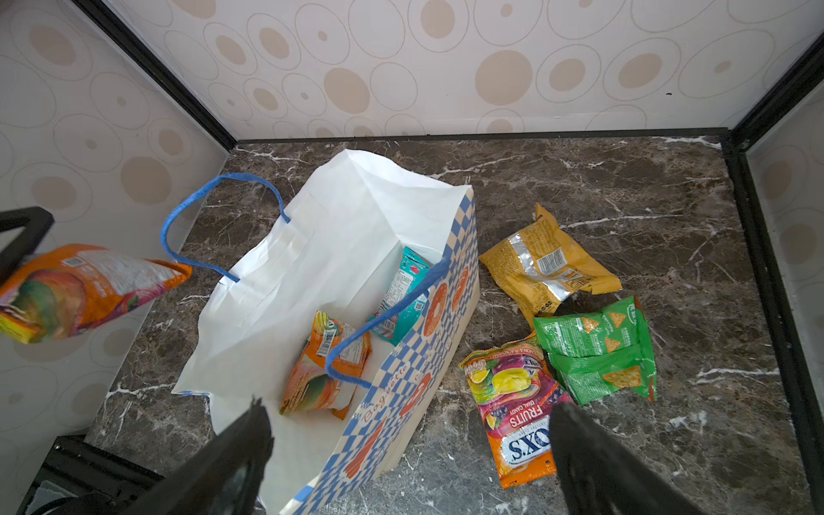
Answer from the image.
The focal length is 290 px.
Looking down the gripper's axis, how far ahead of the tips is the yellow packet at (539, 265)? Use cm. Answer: roughly 32.2cm
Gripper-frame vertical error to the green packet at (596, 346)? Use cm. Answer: down: 17.9cm
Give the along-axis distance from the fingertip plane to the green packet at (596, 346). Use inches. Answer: roughly 8.6in
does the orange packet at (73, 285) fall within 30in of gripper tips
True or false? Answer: true
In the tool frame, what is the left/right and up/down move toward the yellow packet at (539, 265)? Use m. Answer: right: 0.199m, down: 0.124m
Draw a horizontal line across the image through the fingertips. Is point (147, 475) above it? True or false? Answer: false
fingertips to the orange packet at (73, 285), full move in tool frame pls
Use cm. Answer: left: 28.7cm, down: 4.5cm, forward: 15.1cm
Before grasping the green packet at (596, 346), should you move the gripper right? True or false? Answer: true
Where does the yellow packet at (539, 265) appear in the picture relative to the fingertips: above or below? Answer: above
